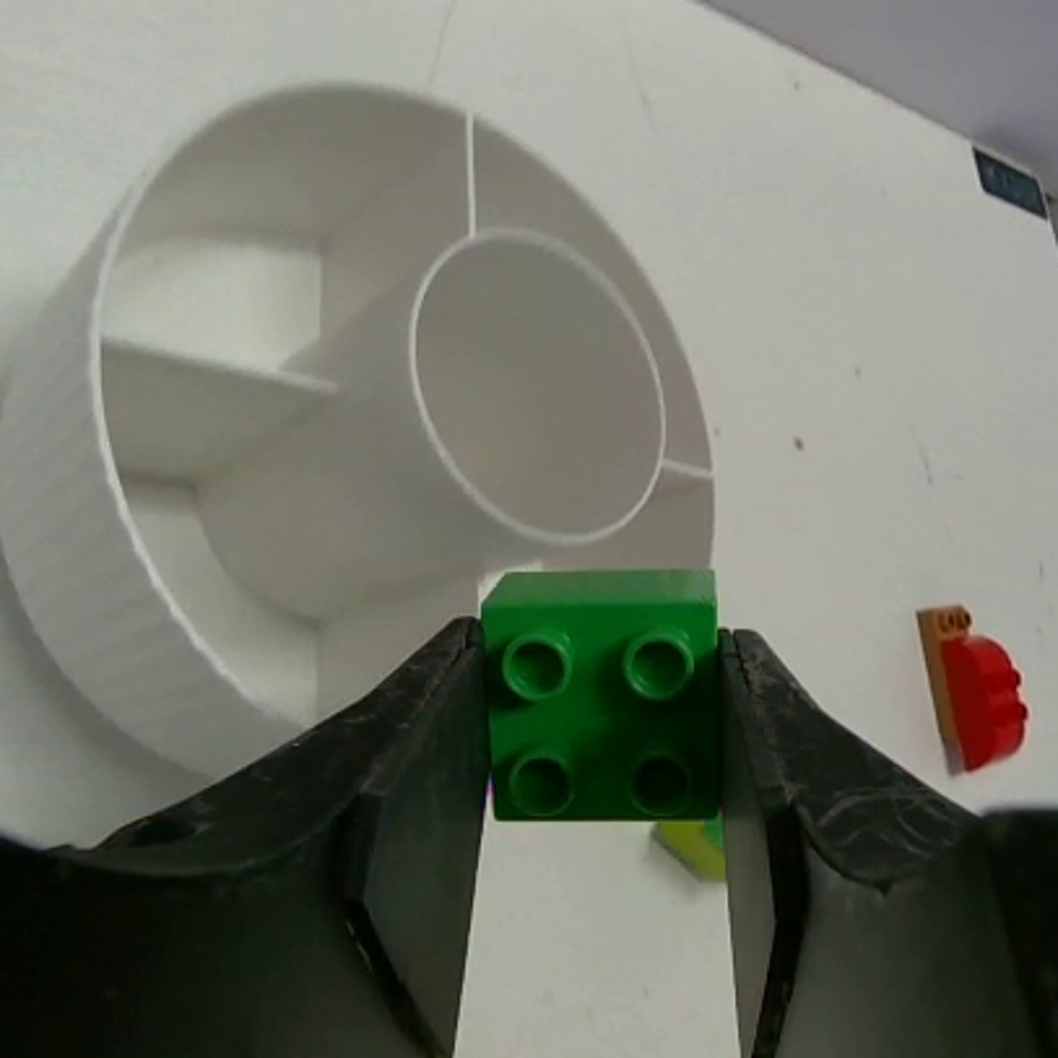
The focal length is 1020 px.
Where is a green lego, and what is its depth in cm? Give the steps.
Pixel: (601, 682)
Edges: (599, 574), (603, 818)
Span in the image = √((603 − 599)² + (818 − 574)²) = 244 px
Real span ≈ 3.4 cm
Depth = focal length × real span ÷ span in the image = 1020 × 3.4 ÷ 244 = 14.2 cm
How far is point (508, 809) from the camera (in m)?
0.137
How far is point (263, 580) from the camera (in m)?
0.229
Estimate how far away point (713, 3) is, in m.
0.488
